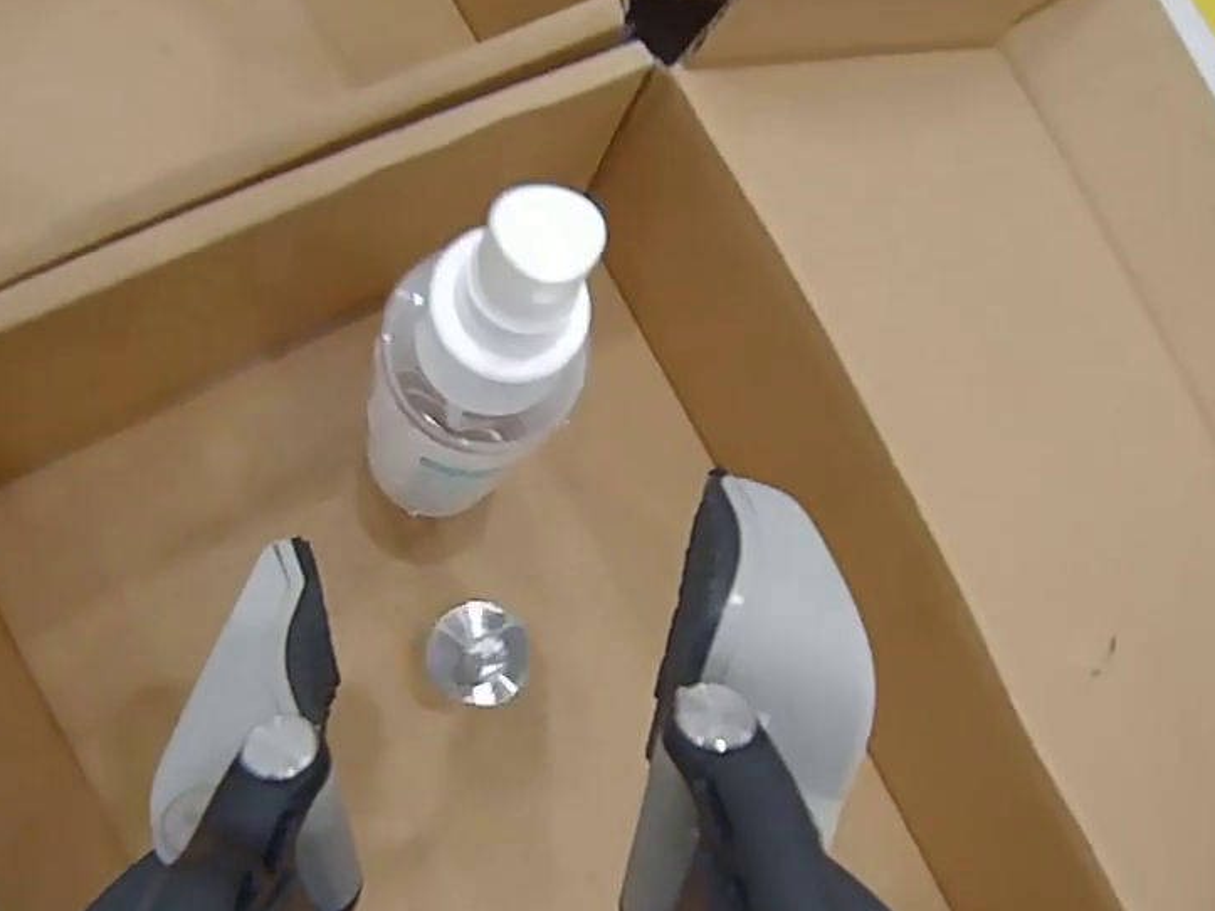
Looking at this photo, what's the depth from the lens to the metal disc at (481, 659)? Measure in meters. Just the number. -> 0.234
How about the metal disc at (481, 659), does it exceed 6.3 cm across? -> no
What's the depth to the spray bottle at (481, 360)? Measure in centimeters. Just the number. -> 12.6
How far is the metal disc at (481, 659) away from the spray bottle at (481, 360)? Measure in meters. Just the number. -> 0.125
